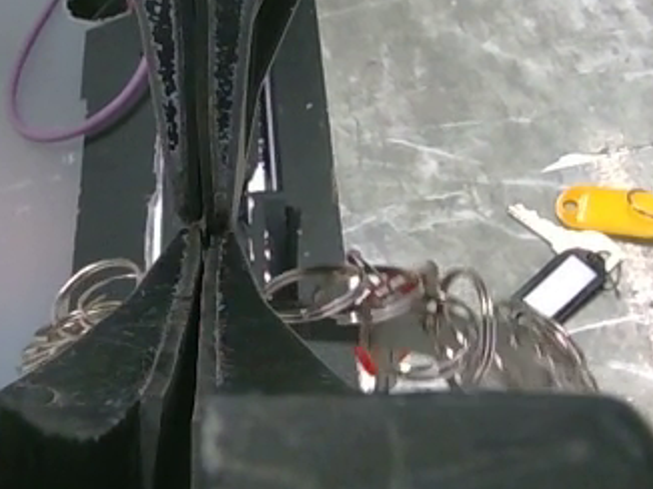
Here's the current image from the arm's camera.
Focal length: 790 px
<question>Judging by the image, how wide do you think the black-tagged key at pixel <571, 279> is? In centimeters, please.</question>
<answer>2.2</answer>
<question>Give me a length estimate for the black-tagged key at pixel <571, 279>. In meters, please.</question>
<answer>0.037</answer>
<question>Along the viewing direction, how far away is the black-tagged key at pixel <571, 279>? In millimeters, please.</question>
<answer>339</answer>
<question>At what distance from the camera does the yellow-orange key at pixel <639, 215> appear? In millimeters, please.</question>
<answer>340</answer>
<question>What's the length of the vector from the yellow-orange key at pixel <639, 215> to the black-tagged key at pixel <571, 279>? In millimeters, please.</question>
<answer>41</answer>
